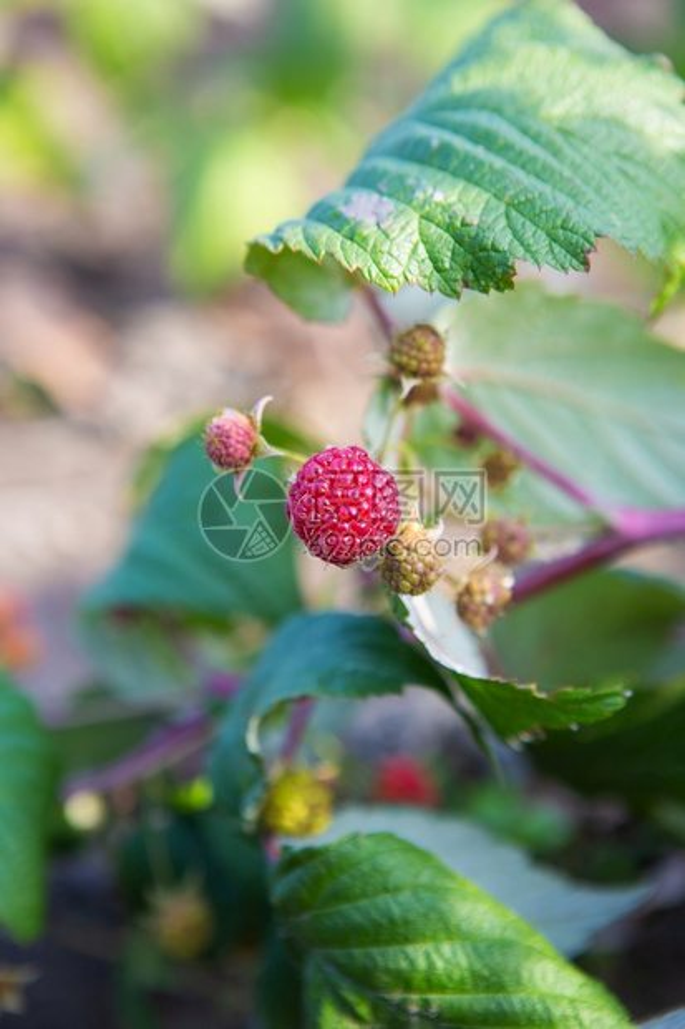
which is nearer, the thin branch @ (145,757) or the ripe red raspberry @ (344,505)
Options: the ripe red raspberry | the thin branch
the ripe red raspberry

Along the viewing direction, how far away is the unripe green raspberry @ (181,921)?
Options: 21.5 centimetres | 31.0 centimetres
31.0 centimetres

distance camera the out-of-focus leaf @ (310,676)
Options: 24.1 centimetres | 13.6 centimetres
24.1 centimetres

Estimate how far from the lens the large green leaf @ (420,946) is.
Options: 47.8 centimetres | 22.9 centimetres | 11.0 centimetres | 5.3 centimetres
22.9 centimetres

